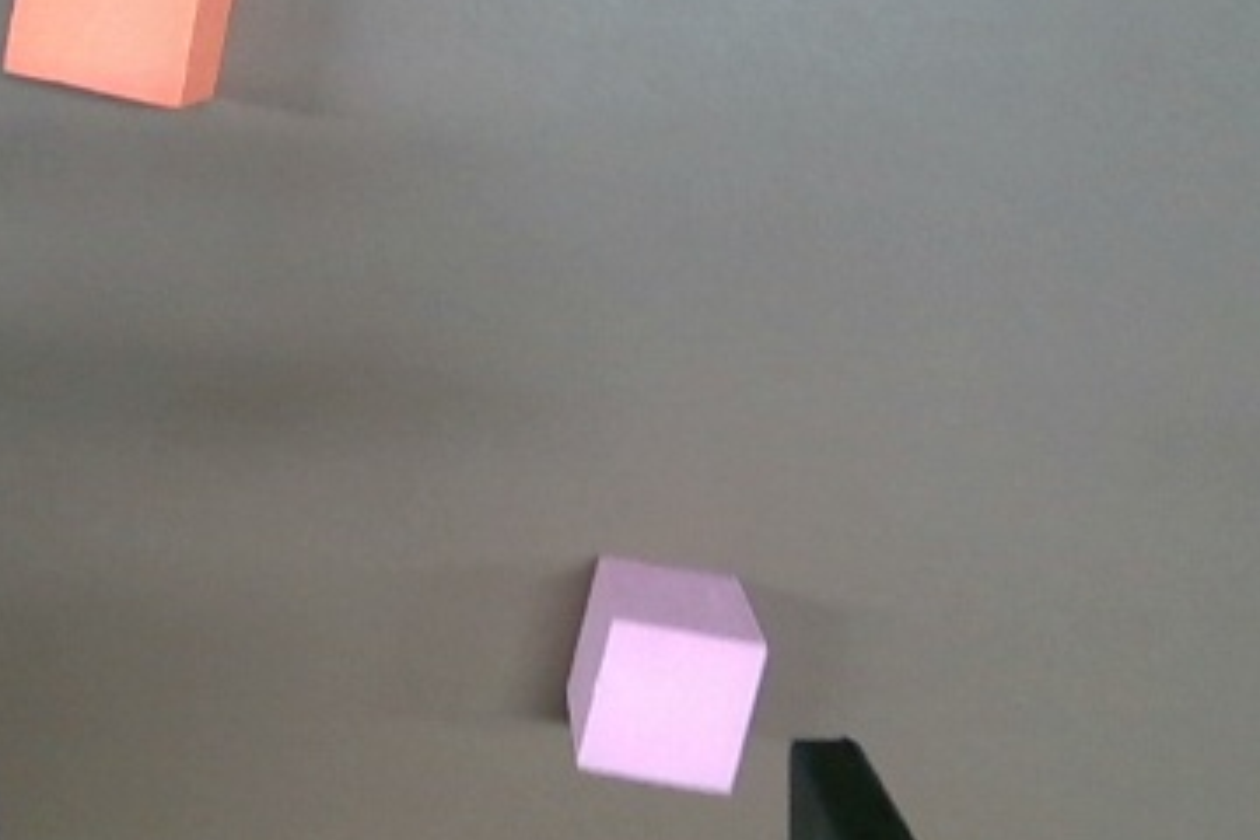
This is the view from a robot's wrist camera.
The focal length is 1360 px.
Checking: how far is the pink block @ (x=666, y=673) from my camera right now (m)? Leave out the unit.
0.501
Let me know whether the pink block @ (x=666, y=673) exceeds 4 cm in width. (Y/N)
Y
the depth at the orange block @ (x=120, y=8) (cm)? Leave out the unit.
45.6
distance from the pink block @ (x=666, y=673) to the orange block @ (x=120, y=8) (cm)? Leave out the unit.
30.8
